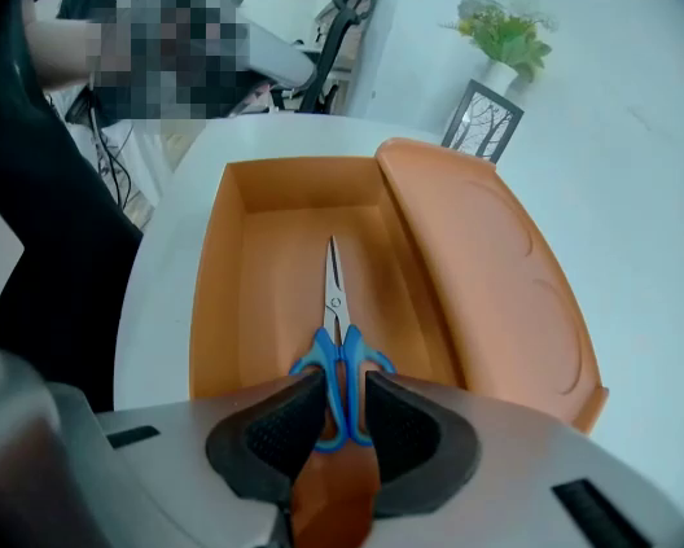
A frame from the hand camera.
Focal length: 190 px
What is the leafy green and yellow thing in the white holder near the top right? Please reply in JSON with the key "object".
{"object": "potted plant"}

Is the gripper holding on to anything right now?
Yes, it is holding a pair of scissors by the blue handles.

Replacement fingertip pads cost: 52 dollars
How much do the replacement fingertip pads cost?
52 dollars

Give an estimate of the distance between the spot at (x=518, y=226) and the smooth orange container at (x=251, y=289). Measure in centimetres.
approx. 28.7 centimeters

What's the distance to the smooth orange container at (x=251, y=289) from the camera position? Measure in centimetres.
approx. 17.4 centimeters

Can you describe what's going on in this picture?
A gripper is holding a pair of blue-handled scissors over an open orange box on a white table, with the box's lid leaning to one side. Behind it are a framed picture of bare trees and a leafy plant. A person in dark clothing is at the left, with part of the view blurred out by pixelation.

